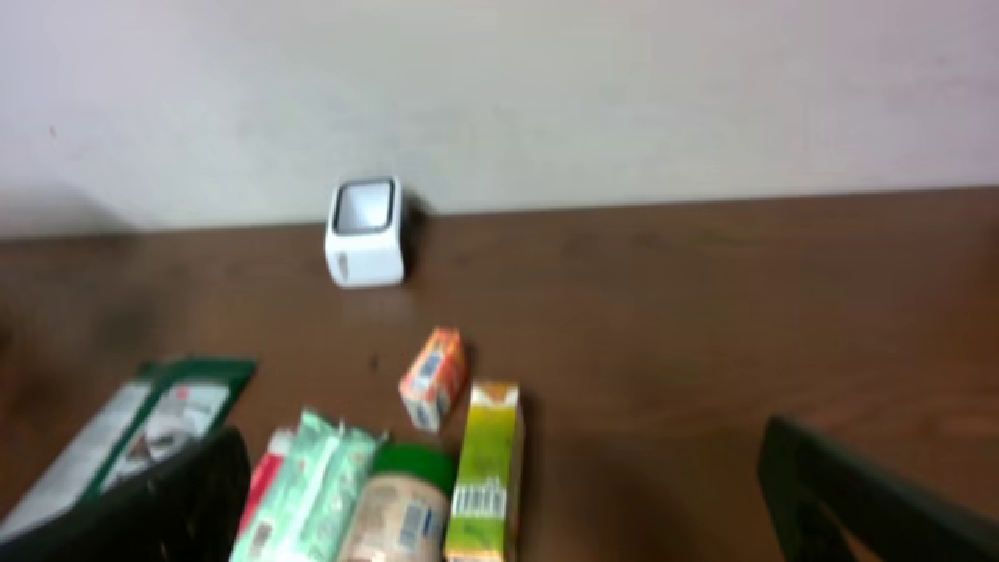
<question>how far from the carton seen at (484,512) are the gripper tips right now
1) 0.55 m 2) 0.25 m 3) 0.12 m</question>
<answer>2</answer>
